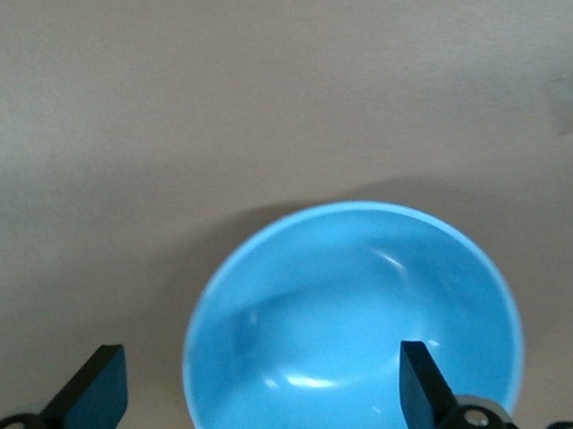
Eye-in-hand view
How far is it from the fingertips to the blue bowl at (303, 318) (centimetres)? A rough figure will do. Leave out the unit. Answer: 6
